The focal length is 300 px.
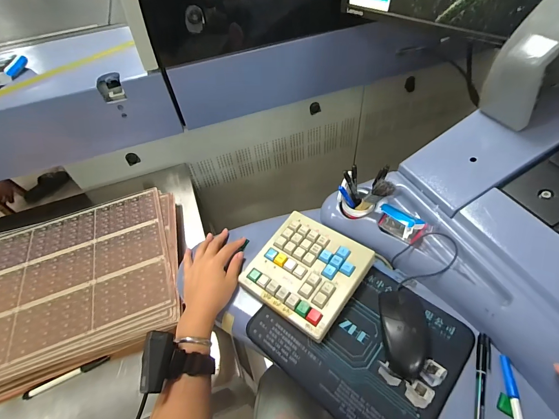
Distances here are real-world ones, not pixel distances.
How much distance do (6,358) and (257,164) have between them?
74.4cm

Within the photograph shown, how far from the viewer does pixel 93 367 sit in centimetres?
54.3

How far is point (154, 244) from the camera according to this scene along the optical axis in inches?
25.59

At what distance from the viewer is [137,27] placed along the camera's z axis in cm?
57.3

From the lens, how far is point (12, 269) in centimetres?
64.1

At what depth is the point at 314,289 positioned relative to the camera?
448 millimetres

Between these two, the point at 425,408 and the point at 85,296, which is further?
the point at 85,296

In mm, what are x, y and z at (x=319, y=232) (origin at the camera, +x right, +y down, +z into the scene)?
(68, 38, 509)

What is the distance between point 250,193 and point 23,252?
624 mm

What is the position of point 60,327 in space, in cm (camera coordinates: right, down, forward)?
(-40.0, 21.6, 55.4)

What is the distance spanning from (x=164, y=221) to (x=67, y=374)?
0.328 metres

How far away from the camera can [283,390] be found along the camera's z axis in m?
0.592

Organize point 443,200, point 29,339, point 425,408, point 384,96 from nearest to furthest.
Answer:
point 425,408 → point 443,200 → point 29,339 → point 384,96

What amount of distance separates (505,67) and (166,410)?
0.632 meters

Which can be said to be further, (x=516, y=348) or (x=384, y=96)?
(x=384, y=96)

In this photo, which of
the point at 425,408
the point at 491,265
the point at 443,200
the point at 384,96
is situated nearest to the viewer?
the point at 425,408

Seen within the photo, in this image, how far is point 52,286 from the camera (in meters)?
0.608

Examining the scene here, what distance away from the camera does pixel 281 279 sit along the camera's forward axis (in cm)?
47.0

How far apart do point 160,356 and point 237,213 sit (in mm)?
687

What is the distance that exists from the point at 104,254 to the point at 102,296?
103 mm

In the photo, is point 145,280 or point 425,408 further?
point 145,280

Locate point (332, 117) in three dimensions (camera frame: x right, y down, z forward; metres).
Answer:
(0.171, -0.295, 0.971)

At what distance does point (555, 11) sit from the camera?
36.0 cm
